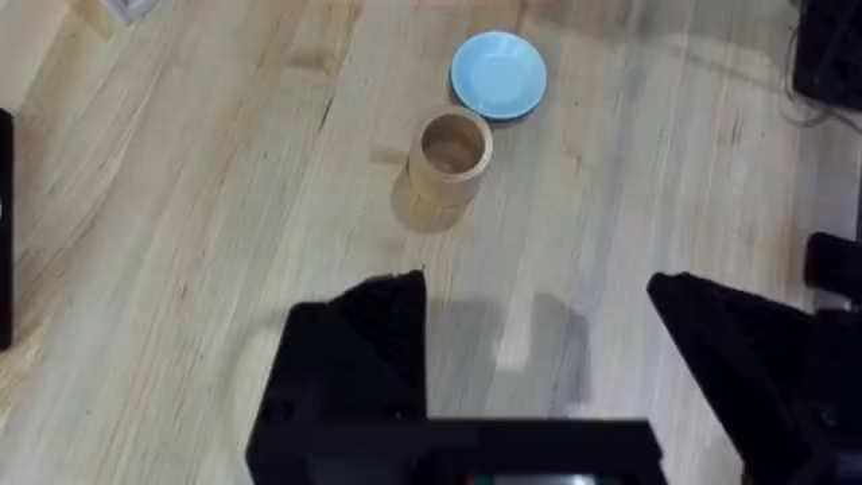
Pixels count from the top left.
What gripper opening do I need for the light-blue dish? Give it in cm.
7.8 cm

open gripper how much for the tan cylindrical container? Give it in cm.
5.4 cm

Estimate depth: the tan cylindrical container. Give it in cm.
37.6 cm

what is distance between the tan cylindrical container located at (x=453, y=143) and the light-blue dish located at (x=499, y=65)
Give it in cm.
9.0 cm

